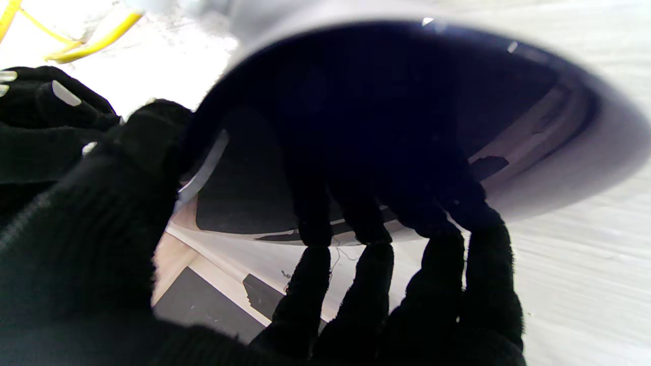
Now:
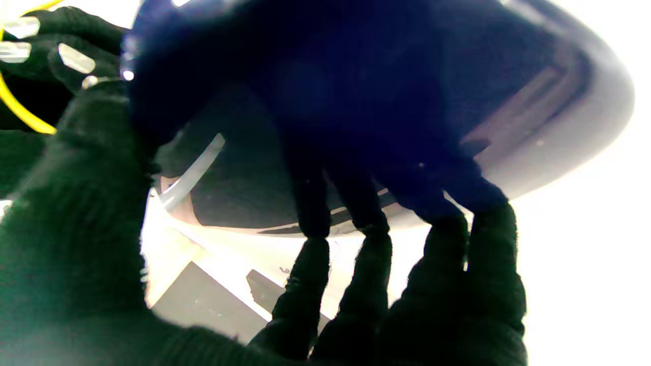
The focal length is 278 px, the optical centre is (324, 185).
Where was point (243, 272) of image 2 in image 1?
[240, 277]
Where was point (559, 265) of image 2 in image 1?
[555, 269]
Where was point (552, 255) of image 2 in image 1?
[548, 260]
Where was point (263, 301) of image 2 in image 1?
[260, 306]
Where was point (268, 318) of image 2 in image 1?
[266, 322]
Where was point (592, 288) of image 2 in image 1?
[587, 291]
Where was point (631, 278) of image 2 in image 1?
[624, 282]
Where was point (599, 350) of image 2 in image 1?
[594, 351]
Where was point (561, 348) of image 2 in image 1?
[557, 350]
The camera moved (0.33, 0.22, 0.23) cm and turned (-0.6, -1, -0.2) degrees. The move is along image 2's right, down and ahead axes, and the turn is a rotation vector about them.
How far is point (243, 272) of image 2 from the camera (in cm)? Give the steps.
Same point in image 1: (240, 277)
Lens distortion: small
Corrected for the turn = (240, 277) rotated by (0.6, 1, 0.2) degrees = (245, 273)
Shift in x = 245 - 243 = 2 px, too small to triangulate
Depth by eye ≈ 61.9 cm
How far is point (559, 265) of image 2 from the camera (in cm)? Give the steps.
Same point in image 1: (555, 269)
Lens distortion: small
Corrected for the turn = (555, 269) rotated by (0.6, 1, 0.2) degrees = (562, 268)
Shift in x = 562 - 559 = 3 px, too small to triangulate
Depth by eye ≈ 13.5 cm
